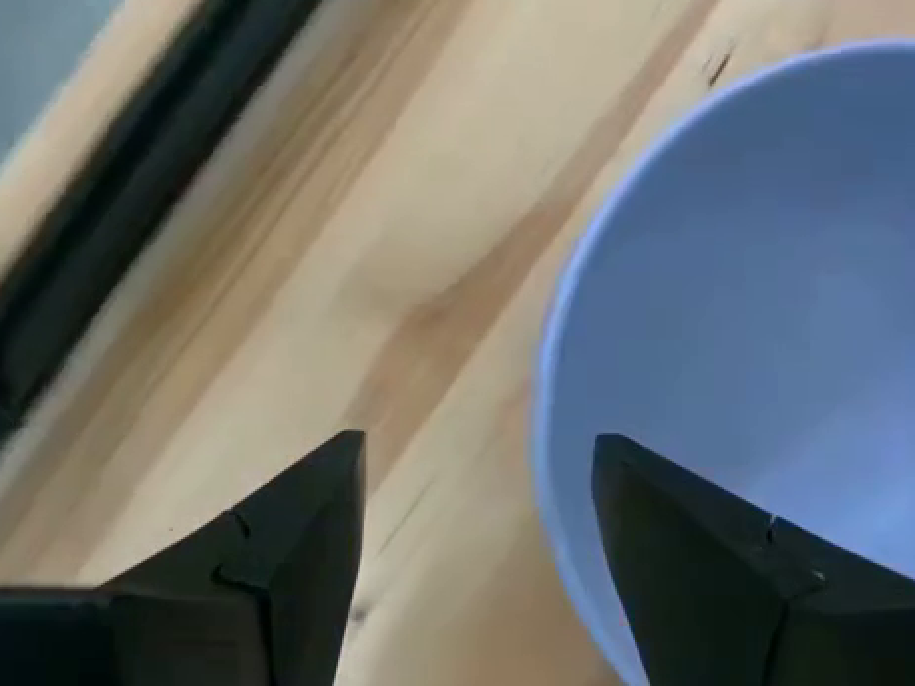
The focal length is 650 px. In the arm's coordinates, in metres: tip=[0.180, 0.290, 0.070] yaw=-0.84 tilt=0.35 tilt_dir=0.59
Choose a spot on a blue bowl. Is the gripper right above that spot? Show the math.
Blue bowl: pixel (806, 325)
Where the gripper would land: (451, 416)
Error right in the image: about 0.096 m
Error up in the image: about 0.027 m
Image right, in the arm's axes = (cos(yaw), sin(yaw)) = (cos(-0.84), sin(-0.84)) = (0.667, -0.745)
Image up, in the arm's axes = (-sin(yaw), cos(yaw)) = (0.745, 0.667)
Move = error right * image right + error up * image up = 0.096 * (0.667, -0.745) + 0.027 * (0.745, 0.667) = (0.084, -0.054) m
New position = tip + move = (0.180, 0.290) + (0.084, -0.054) = (0.264, 0.236) m
Distance to move = sqrt(0.084^2 + (-0.054)^2) = 0.100 m
Lined up (within 0.02 m)? 0.100 >= 0.02, so no
